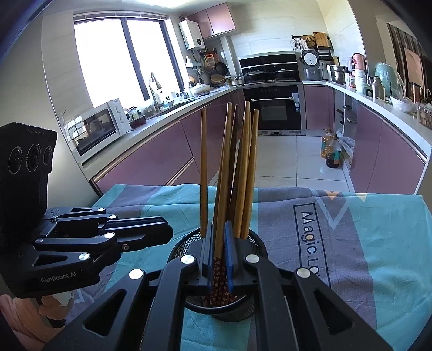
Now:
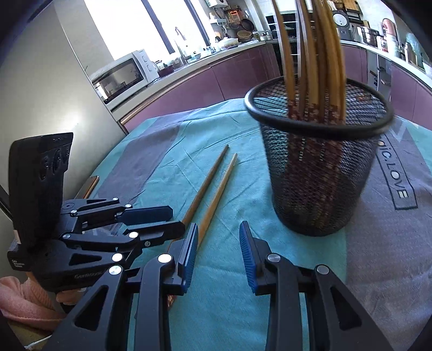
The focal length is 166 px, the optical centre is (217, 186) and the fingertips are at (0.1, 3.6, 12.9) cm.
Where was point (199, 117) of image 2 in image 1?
[157, 203]
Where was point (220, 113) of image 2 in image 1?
[174, 202]
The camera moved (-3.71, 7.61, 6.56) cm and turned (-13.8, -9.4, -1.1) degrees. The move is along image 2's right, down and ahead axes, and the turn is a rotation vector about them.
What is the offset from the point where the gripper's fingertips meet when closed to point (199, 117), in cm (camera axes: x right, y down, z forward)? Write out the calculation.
Match in image 1: (157, 203)
Lens distortion: too large to triangulate
Depth ≈ 28.2 cm
Right of the camera ≈ -3.3 cm
Down from the camera ≈ -12.7 cm
Offset = (right, down, depth) − fingertips = (-3.3, -12.7, 28.2) − (0.1, 3.6, 12.9) = (-3.4, -16.3, 15.3) cm
Would the fingertips close on that exact spot? no
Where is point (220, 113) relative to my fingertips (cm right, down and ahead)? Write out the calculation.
Match in image 1: (174, 202)
Lens distortion: too large to triangulate
Depth ≈ 26.4 cm
Right of the camera ≈ 0.5 cm
Down from the camera ≈ -12.6 cm
Offset = (right, down, depth) − fingertips = (0.5, -12.6, 26.4) − (0.1, 3.6, 12.9) = (0.4, -16.2, 13.5) cm
Would the fingertips close on that exact spot? no
